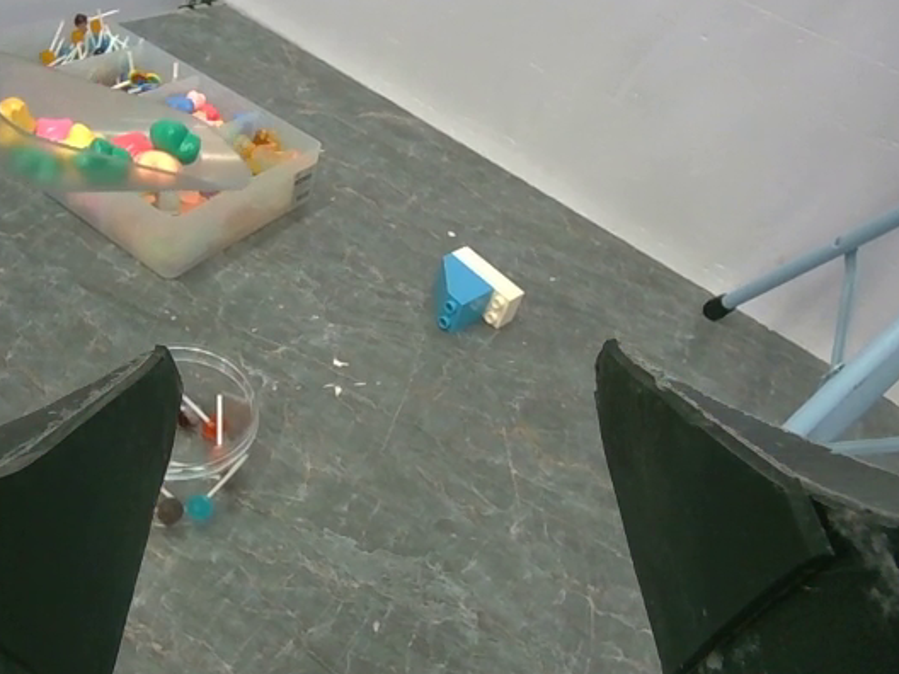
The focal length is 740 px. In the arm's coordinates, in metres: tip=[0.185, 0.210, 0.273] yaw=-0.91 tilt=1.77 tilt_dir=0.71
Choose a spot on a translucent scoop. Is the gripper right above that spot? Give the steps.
Translucent scoop: at (87, 140)
Going straight down, the gripper lands: below the image
Offset right in the image: about -0.116 m
Offset up in the image: about 0.177 m
Image right, in the arm's axes = (cos(yaw), sin(yaw)) = (cos(-0.91), sin(-0.91)) = (0.614, -0.790)
Image up, in the arm's axes = (-sin(yaw), cos(yaw)) = (0.790, 0.614)
Move = offset right * image right + offset up * image up = -0.116 * (0.614, -0.790) + 0.177 * (0.790, 0.614) = (0.069, 0.200) m
Goal = tip + move = (0.185, 0.210) + (0.069, 0.200) = (0.254, 0.410) m
Distance to move = sqrt(0.069^2 + 0.200^2) = 0.212 m
Lined up (within 0.02 m)? 0.212 >= 0.02, so no
